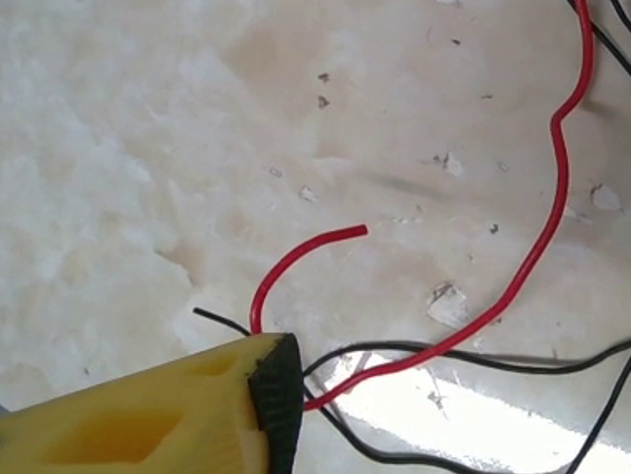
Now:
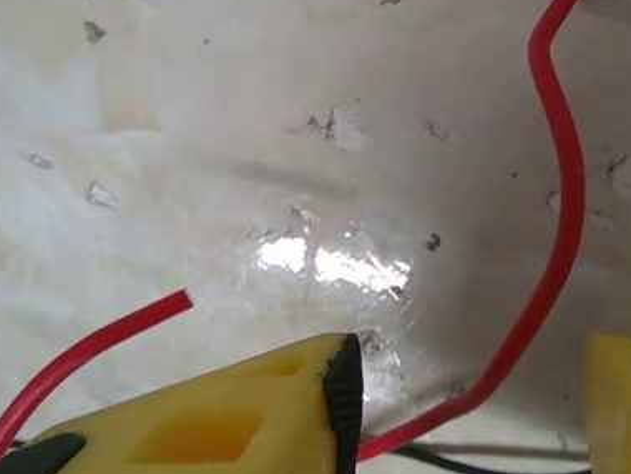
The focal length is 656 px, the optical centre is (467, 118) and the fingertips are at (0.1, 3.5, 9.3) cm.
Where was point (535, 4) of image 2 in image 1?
[557, 102]
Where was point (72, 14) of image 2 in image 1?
[313, 91]
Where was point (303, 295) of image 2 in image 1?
[414, 257]
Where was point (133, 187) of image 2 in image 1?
[327, 190]
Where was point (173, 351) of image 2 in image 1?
[331, 291]
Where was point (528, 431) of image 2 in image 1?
[535, 345]
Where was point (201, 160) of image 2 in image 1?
[370, 176]
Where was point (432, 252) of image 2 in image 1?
[492, 234]
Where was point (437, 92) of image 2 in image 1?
[505, 146]
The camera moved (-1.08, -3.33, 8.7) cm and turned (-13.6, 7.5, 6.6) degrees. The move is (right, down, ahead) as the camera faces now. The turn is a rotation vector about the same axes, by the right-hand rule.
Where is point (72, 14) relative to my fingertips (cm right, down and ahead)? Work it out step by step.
Same point in image 1: (313, 91)
Lens distortion: small
With the camera's turn undone = (313, 91) rotated by (13.6, -7.5, -6.6) degrees = (199, -49)
Shift in x = 199 − 72 = 127 px
Pixels from centre = 199 − 467 = -268 px
Depth = (focal length × move right − pixels from centre × move ahead) / shift = (656 × (-1.08) − (-268) × 8.7) / 127 = (-708.48 − (-2331.6)) / 127 = 1623.12 / 127 = 12.8 cm
Right of the camera = (x − centre x) × depth / focal length = (72 − 467) × 12.8 / 656 = -7.7 cm
Down from the camera = (y − centre y) × depth / focal length = (14 − 118) × 12.8 / 656 = -2.0 cm
From the fingertips = (right, down, depth) − fingertips = (-7.7, -2.0, 12.8) − (0.1, 3.5, 9.3) = (-7.8, -5.5, 3.5) cm
Between the fingers? no
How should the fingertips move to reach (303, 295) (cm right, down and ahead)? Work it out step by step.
Same point in image 1: (414, 257)
Lens distortion: small
With the camera's turn undone = (414, 257) rotated by (13.6, -7.5, -6.6) degrees = (336, 111)
Shift in y = 111 − 295 = -184 px
Pixels from centre = 111 − 118 = -7 px
Depth = (focal length × move down − pixels from centre × move ahead) / shift = (656 × (-3.33) − (-7) × 8.7) / (-184) = (-2184.48 − (-60.9)) / (-184) = -2123.58 / (-184) = 11.5 cm
Right of the camera = (x − centre x) × depth / focal length = (303 − 467) × 11.5 / 656 = -2.9 cm
Down from the camera = (y − centre y) × depth / focal length = (295 − 118) × 11.5 / 656 = 3.1 cm
From the fingertips = (right, down, depth) − fingertips = (-2.9, 3.1, 11.5) − (0.1, 3.5, 9.3) = (-3.0, -0.4, 2.2) cm
Between the fingers? no
